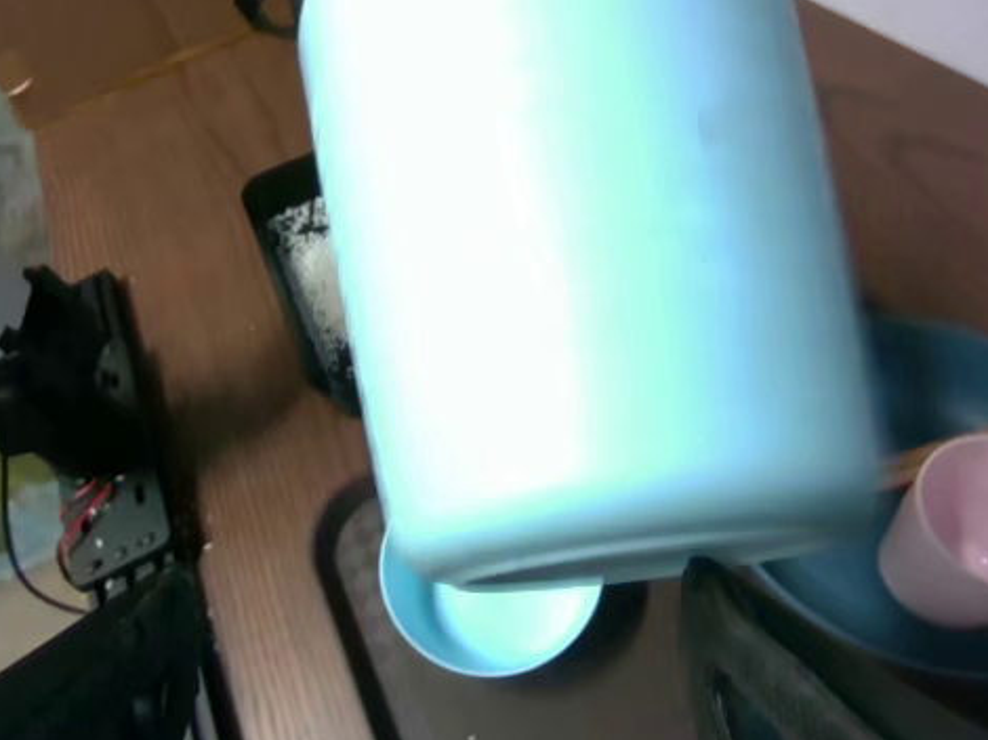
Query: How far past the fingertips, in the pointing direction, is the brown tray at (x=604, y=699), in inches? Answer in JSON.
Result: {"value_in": 7.1}
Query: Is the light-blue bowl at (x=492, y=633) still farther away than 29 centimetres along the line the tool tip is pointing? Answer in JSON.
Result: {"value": false}
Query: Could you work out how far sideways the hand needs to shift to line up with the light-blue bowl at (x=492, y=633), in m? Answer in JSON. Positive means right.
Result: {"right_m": 0.038}
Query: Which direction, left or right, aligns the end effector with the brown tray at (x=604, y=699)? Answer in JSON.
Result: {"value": "right"}
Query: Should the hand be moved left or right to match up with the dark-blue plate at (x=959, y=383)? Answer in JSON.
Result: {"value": "right"}
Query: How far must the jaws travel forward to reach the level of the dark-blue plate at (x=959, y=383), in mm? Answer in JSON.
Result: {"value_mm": 284}
